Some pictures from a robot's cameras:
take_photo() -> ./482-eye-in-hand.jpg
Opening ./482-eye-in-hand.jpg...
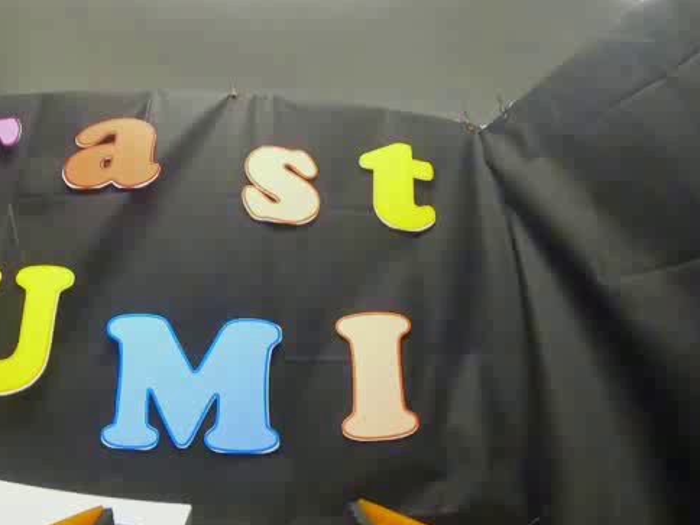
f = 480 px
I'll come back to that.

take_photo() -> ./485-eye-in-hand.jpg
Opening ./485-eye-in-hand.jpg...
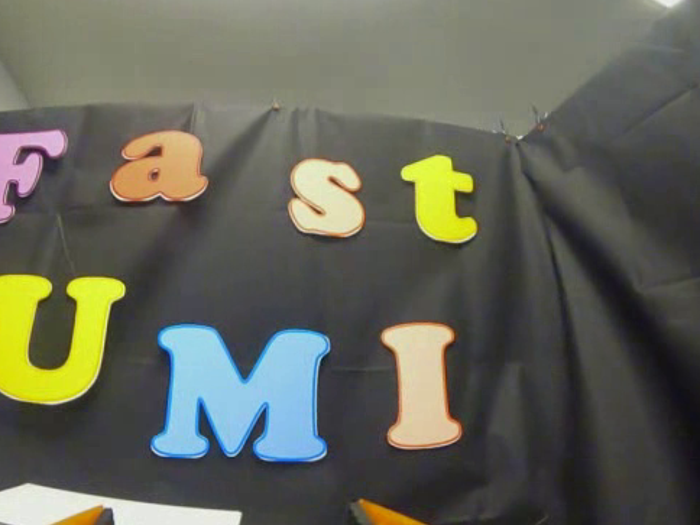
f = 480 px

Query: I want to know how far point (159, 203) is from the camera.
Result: 98.9cm
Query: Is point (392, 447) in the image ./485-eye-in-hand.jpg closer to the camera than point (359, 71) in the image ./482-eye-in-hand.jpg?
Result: yes
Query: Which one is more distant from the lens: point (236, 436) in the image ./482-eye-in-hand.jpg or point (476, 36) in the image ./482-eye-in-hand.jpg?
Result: point (476, 36) in the image ./482-eye-in-hand.jpg
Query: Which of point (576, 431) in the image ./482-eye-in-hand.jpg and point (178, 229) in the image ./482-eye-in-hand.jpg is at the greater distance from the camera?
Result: point (178, 229) in the image ./482-eye-in-hand.jpg
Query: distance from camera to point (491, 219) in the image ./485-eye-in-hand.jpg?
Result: 117.5cm
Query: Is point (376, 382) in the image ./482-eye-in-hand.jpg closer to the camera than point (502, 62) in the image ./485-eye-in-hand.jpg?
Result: yes
